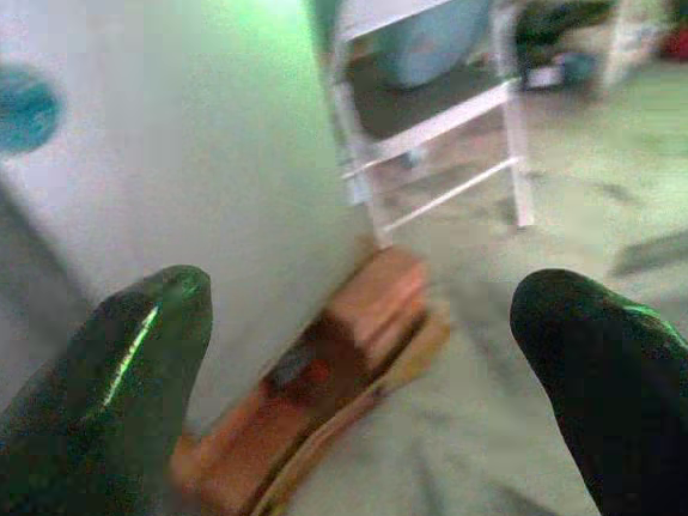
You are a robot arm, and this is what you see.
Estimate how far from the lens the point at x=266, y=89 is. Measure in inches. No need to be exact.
25 in
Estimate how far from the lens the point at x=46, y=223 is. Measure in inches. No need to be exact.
18 in
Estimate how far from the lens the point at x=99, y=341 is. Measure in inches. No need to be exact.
3 in
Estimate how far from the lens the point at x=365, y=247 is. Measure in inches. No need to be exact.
37 in
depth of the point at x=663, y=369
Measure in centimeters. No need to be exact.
7 cm
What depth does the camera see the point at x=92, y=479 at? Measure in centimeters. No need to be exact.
6 cm
